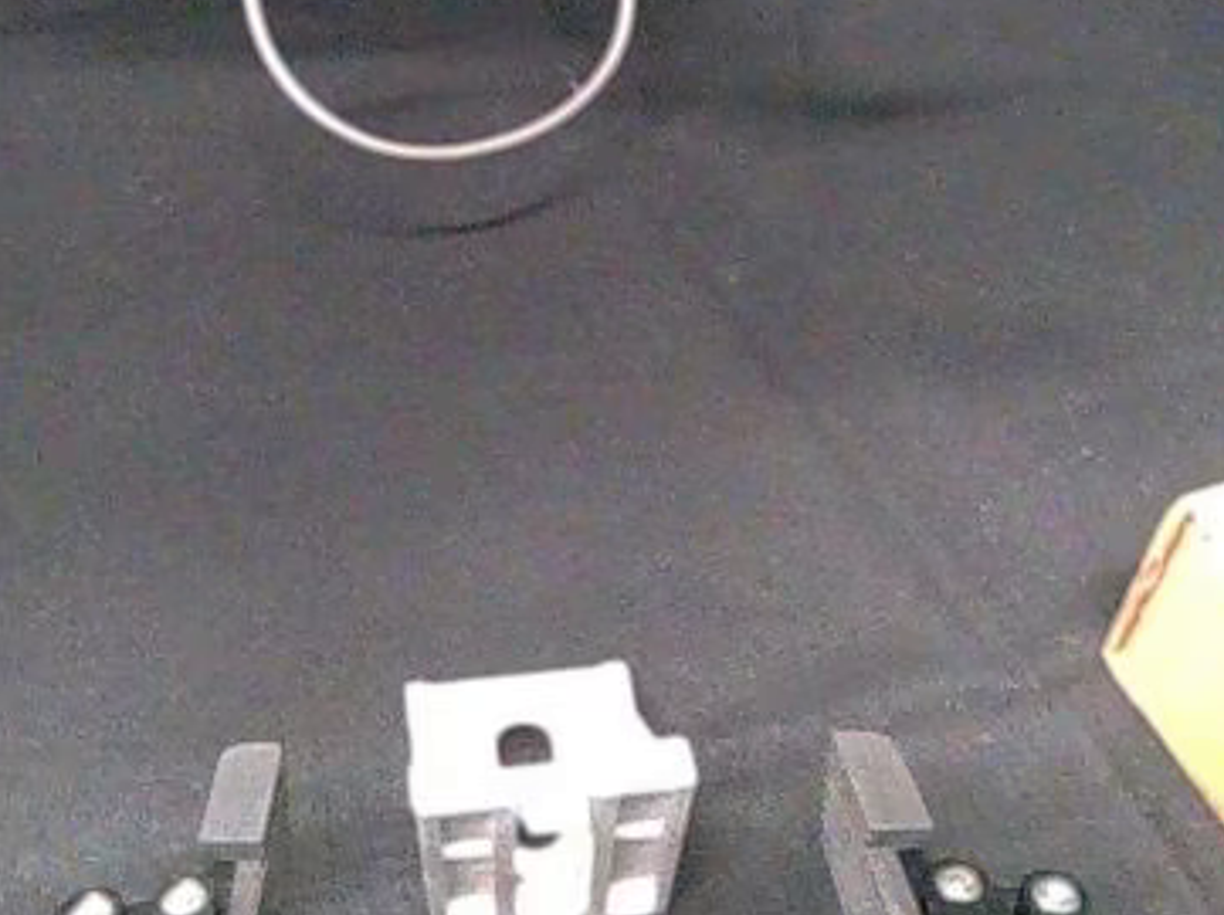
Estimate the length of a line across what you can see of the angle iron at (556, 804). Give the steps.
Real size ≈ 3.5 cm
Edge pixels: (413, 819), (693, 790)
Size in the image = √((693 − 413)² + (819 − 790)²) = 281 px
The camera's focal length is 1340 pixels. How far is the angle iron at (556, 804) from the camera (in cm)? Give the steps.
Distance = focal length × real size / size in the image = 1340 × 3.5 / 281 = 16.7 cm
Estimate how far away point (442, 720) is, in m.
0.204
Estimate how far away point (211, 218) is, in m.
0.309
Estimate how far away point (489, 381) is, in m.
0.270
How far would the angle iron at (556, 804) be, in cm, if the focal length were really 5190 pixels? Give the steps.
Distance = focal length × real size / size in the image = 5190 × 3.5 / 281 = 64.6 cm
